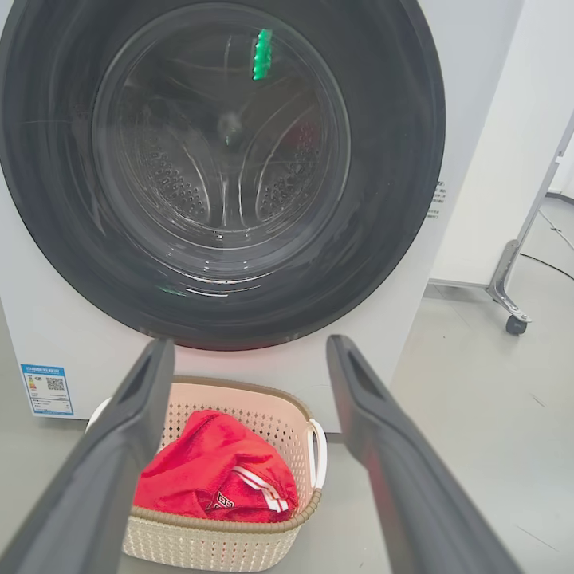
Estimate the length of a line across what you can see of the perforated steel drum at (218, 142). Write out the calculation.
True size ~ 28.5 cm
Edge pixels: (107, 185), (341, 96)
Apparent size = sqrt((341 - 107)**2 + (185 - 96)**2) = 250 px
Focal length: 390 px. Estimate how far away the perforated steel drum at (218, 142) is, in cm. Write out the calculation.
Depth = focal length * true size / apparent size = 390 * 28.5 / 250 = 44.5 cm
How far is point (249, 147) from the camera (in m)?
0.47
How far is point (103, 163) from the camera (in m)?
0.45
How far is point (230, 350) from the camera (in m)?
0.53
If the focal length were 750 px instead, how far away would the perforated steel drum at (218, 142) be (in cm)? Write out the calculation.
Depth = focal length * true size / apparent size = 750 * 28.5 / 250 = 85.5 cm
